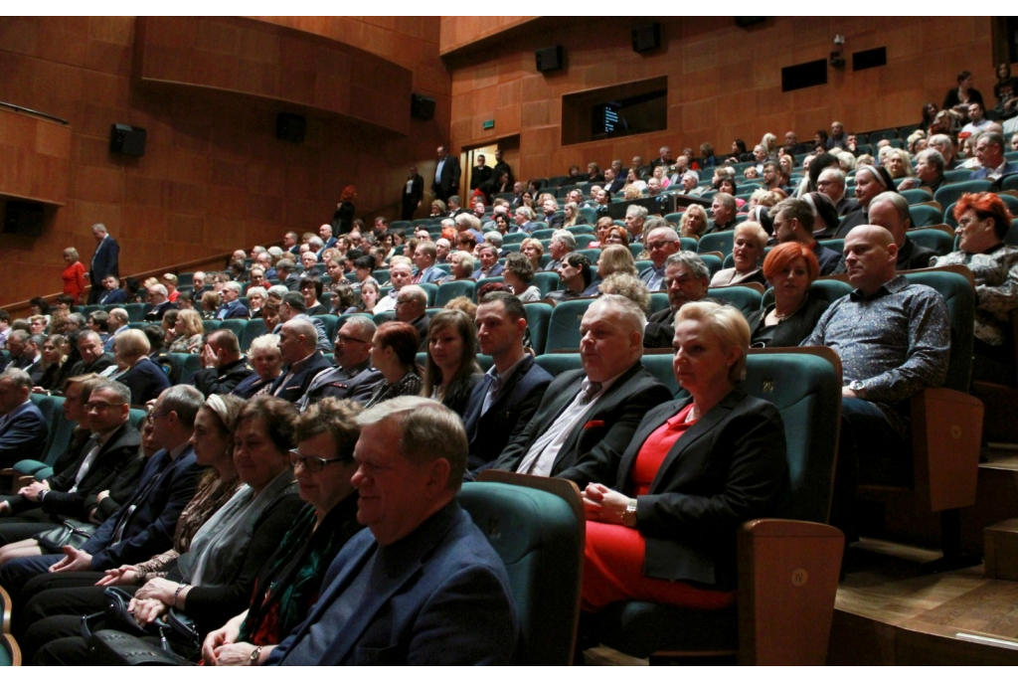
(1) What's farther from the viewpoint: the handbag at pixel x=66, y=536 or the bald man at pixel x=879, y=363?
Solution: the handbag
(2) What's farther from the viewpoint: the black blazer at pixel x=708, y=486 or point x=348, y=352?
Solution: point x=348, y=352
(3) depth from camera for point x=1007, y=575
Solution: approx. 364.3 centimetres
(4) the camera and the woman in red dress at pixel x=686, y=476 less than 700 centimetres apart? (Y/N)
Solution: Y
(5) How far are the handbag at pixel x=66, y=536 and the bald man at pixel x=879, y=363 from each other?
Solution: approx. 291.0 centimetres
